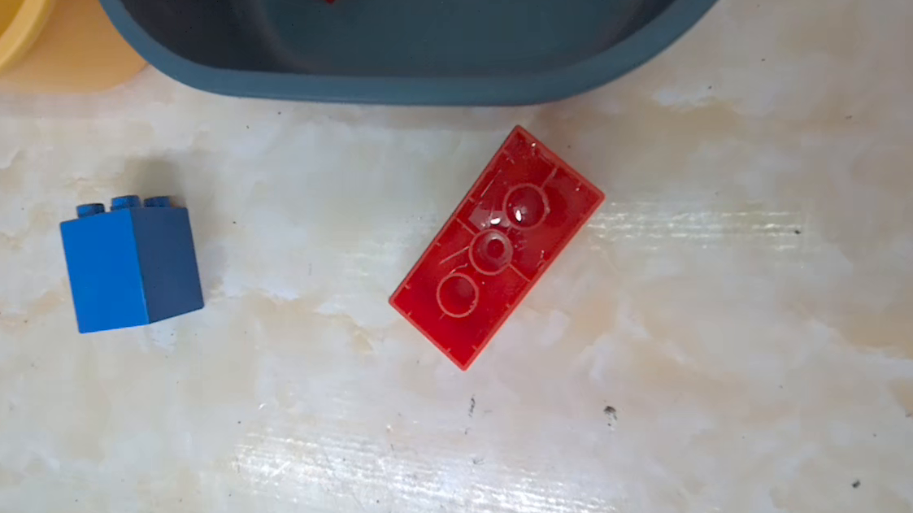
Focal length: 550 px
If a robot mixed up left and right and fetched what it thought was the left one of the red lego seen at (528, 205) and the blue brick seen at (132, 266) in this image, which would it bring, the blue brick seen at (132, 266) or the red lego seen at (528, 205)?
the red lego
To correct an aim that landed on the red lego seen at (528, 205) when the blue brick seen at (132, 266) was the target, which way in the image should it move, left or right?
left
